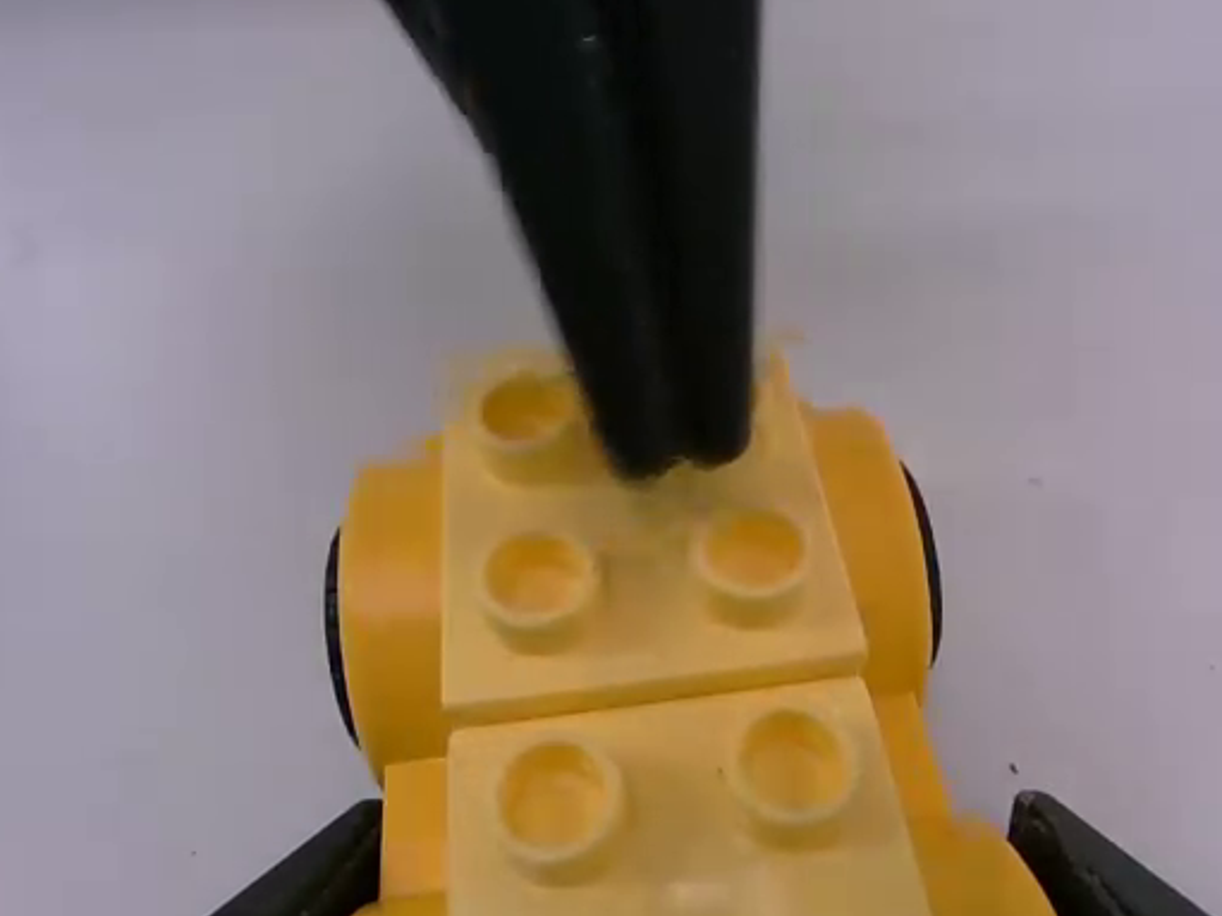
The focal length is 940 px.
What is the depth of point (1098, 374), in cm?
14.4
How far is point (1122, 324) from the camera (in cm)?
15.0
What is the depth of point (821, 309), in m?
0.15
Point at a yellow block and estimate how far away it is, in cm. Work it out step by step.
Location: (685, 881)
Edge pixels: (450, 875), (919, 875)
Size in the image = 919 - 450 = 469 px
Actual size ≈ 3.2 cm
Depth = focal length * actual size / size in the image = 940 * 3.2 / 469 = 6.4 cm
